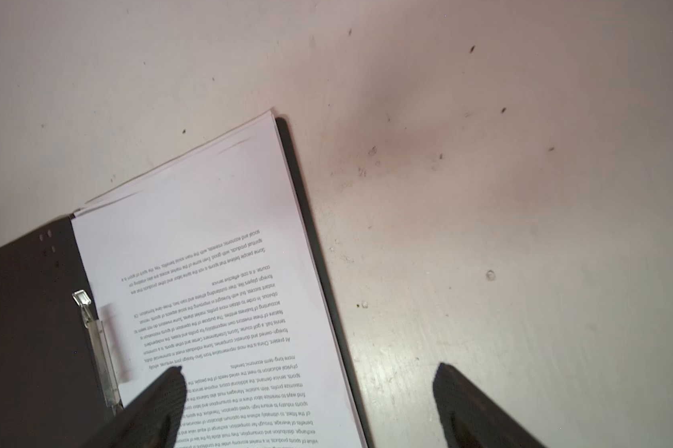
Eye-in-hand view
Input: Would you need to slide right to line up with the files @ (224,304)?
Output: Nope.
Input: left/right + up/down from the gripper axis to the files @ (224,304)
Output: Left 64 mm and down 61 mm.
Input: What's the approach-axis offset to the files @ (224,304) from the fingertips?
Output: 107 mm.
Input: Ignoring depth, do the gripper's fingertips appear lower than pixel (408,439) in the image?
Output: Nope.
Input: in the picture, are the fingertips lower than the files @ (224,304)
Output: Yep.
